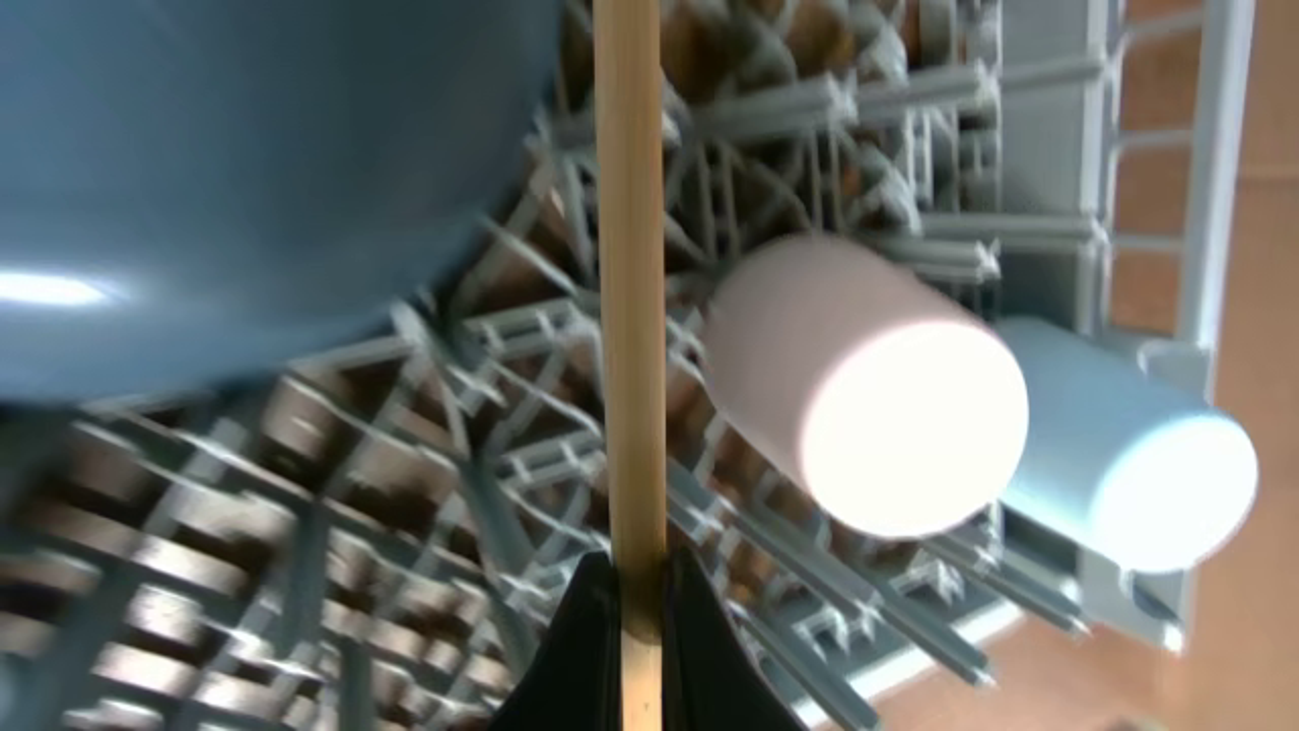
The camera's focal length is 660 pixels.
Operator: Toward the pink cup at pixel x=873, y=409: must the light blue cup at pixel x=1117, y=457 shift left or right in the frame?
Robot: Left.
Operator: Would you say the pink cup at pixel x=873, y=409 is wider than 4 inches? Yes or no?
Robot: No.
